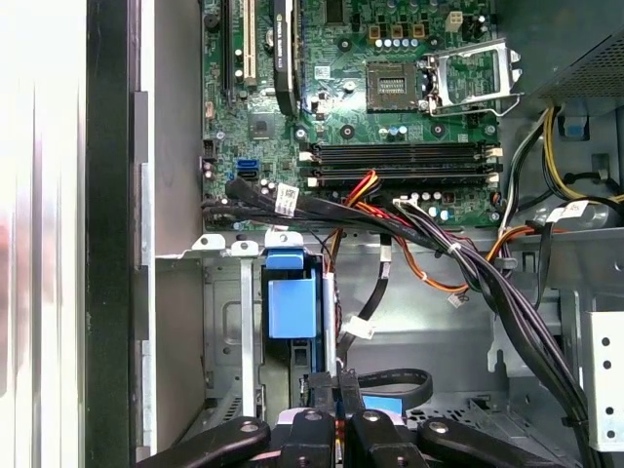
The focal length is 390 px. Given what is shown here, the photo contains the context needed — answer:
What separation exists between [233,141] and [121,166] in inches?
6.52

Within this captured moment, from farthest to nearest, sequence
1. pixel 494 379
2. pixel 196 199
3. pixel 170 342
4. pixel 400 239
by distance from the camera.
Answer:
1. pixel 494 379
2. pixel 196 199
3. pixel 400 239
4. pixel 170 342

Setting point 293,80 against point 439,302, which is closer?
point 293,80

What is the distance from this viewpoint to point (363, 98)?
0.320m

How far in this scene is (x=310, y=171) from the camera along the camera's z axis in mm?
306

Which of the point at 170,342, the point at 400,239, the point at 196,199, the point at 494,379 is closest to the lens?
the point at 170,342

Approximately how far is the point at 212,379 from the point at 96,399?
175mm

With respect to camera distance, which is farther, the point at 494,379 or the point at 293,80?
the point at 494,379

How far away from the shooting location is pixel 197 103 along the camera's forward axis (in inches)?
12.27

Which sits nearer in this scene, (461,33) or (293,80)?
(293,80)

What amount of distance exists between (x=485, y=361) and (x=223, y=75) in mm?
323

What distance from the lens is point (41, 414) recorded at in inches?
12.96

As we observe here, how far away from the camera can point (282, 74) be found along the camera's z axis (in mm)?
251

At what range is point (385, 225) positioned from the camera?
253 mm

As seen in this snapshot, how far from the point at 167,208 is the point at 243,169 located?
0.087 metres

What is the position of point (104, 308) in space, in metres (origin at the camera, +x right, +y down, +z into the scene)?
(-0.085, 0.029, 0.159)

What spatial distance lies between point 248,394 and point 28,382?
0.886ft

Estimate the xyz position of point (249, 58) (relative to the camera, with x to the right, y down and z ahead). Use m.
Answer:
(-0.049, -0.144, 0.308)

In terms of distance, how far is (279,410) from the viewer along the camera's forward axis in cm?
17.8

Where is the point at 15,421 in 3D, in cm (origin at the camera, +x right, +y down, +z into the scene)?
(-25.3, 15.8, 32.9)

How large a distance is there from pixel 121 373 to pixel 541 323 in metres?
0.225

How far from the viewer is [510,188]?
311 millimetres

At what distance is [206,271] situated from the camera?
32.8 cm
